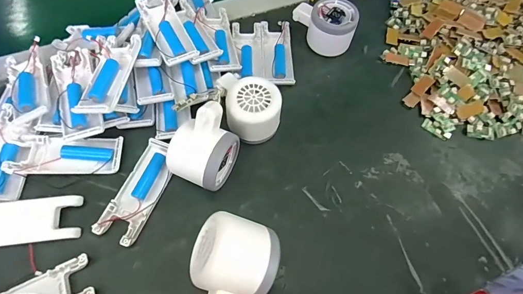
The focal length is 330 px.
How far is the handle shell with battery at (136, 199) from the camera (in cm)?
33.5
